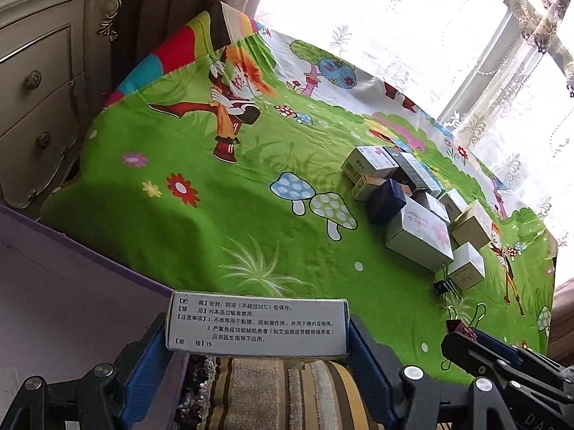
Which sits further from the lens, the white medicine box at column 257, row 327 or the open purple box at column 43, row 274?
the open purple box

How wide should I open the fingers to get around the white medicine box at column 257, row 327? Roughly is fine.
2 cm

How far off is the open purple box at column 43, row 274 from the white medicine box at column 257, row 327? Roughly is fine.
29 cm

